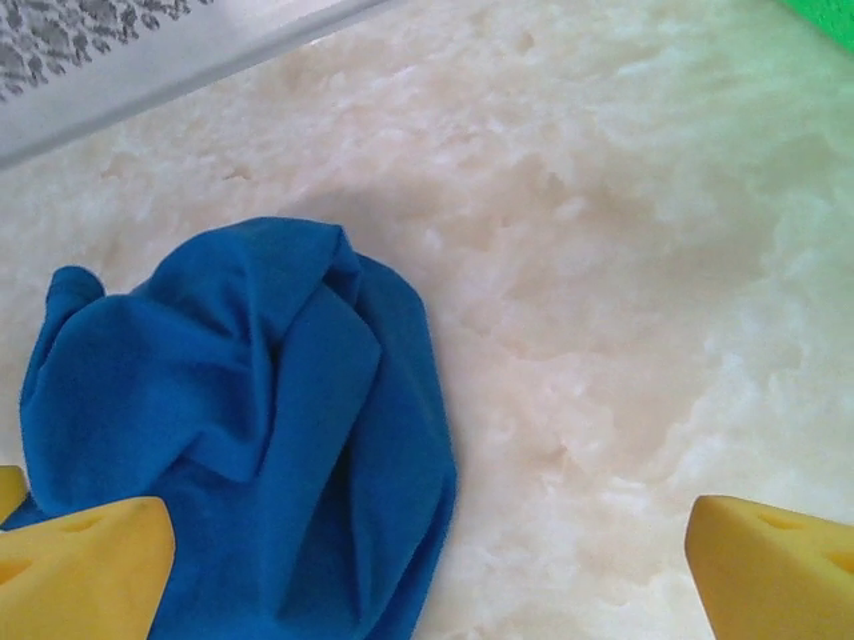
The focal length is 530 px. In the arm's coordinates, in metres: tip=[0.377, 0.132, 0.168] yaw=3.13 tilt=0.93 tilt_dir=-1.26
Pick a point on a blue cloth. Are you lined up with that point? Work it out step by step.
Blue cloth: pixel (256, 390)
Going straight down, the gripper lands at: (570, 541)
Error right in the image ~ -0.106 m
Error up in the image ~ 0.058 m
Image right, in the arm's axes = (cos(yaw), sin(yaw)) = (cos(3.13), sin(3.13)) = (-1.000, 0.012)
Image up, in the arm's axes = (-sin(yaw), cos(yaw)) = (-0.012, -1.000)
Move = error right * image right + error up * image up = -0.106 * (-1.000, 0.012) + 0.058 * (-0.012, -1.000) = (0.105, -0.059) m
New position = tip + move = (0.377, 0.132) + (0.105, -0.059) = (0.482, 0.073) m
Length of the move = sqrt(0.105**2 + (-0.059)**2) = 0.120 m
Lined up (within 0.02 m)? 0.120 >= 0.02, so no
